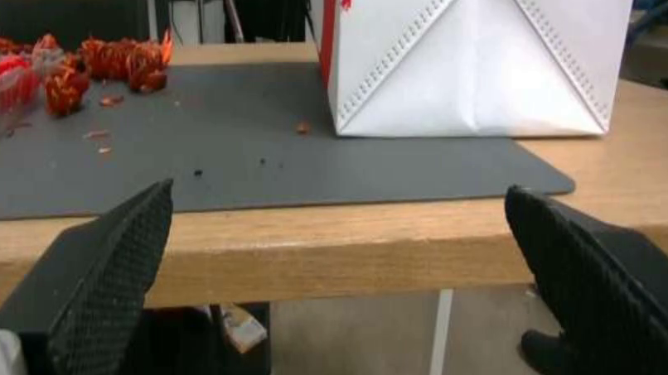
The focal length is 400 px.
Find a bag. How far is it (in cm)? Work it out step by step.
Position in the image: (484, 2)
Opposite edges: (336, 7), (631, 7)
Apparent span = 631 - 336 = 295 px
Actual span ≈ 20.0 cm
Depth = focal length × actual span / apparent span = 400 × 20.0 / 295 = 27.1 cm
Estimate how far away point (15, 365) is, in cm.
6.4
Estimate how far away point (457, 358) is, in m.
1.249
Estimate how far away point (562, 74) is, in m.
0.273
